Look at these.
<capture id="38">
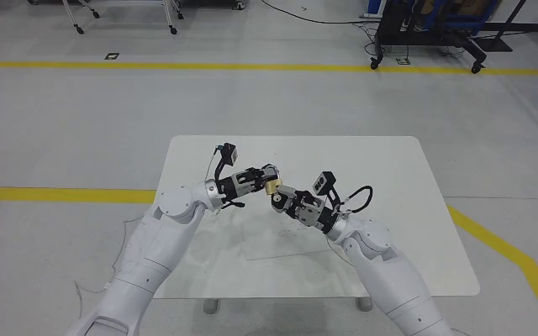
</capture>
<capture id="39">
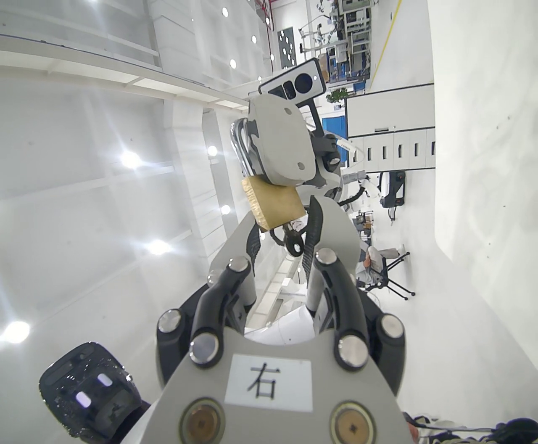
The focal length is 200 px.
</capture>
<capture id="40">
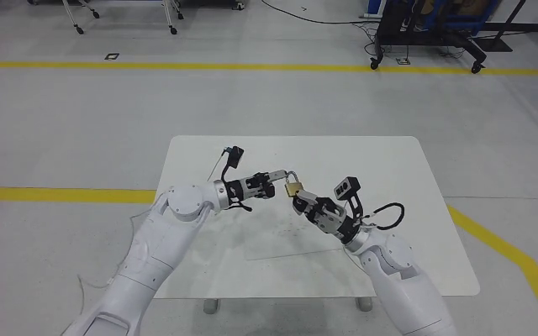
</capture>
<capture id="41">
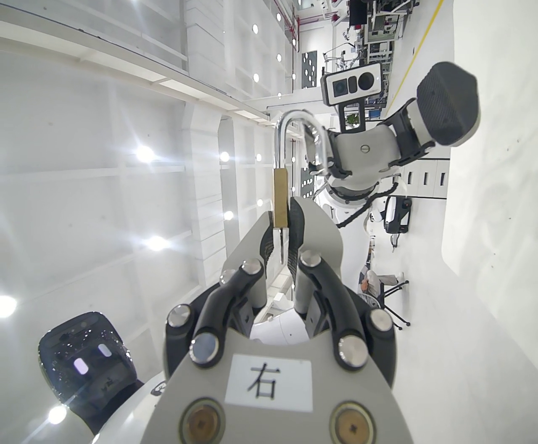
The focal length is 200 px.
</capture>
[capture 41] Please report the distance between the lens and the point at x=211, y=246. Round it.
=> 14 ft
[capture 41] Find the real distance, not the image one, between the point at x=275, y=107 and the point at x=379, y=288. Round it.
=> 15 ft
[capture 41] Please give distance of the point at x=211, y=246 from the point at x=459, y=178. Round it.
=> 14 ft
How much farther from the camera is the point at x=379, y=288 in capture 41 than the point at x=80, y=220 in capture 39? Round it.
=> 3 ft
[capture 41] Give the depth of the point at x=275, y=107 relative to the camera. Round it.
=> 16 ft
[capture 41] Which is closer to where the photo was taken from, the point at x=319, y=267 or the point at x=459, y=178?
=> The point at x=319, y=267
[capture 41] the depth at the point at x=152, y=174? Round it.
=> 10 ft
